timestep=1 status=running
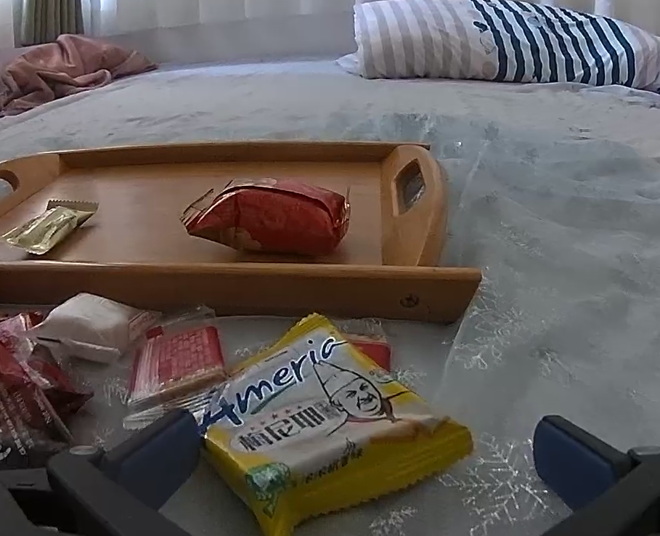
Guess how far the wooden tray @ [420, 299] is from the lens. 23.6 centimetres, roughly.
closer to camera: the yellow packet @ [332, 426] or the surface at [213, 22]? The nearer one is the yellow packet @ [332, 426].
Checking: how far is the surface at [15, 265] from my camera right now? It's 24.7 centimetres away.
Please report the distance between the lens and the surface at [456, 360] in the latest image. Somewhere near 20.5 centimetres.
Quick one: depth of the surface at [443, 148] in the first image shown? About 44.4 centimetres.
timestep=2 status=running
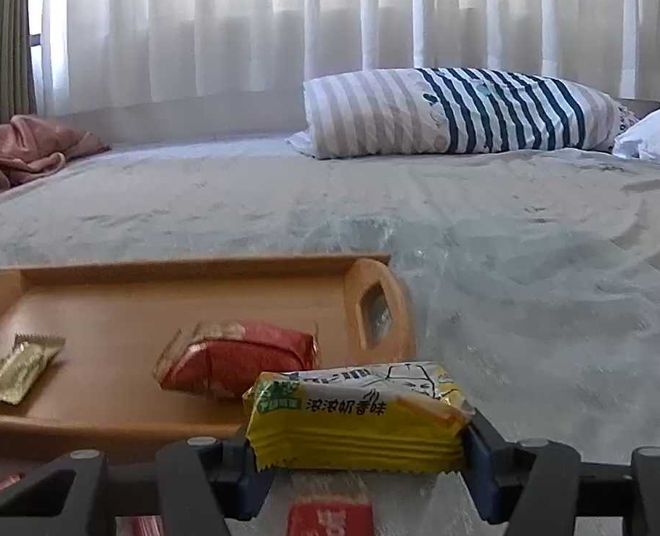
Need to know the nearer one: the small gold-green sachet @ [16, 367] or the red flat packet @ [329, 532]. The red flat packet is closer to the camera.
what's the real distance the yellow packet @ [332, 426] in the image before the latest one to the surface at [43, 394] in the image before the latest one Just about 9.9 centimetres.
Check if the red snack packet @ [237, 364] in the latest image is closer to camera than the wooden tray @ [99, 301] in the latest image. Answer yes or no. Yes
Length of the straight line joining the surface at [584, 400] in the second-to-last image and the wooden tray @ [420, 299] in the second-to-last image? They're about 8.6 centimetres apart.
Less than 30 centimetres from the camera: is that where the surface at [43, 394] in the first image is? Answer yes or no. Yes
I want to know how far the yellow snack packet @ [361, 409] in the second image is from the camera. About 12.0 centimetres from the camera.
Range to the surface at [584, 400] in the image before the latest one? I'd say 17.8 centimetres.
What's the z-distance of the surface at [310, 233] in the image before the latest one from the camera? That's 27.4 centimetres.
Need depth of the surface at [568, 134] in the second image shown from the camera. That's 126.4 centimetres.
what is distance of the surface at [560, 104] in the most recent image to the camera I'd say 130.0 centimetres.
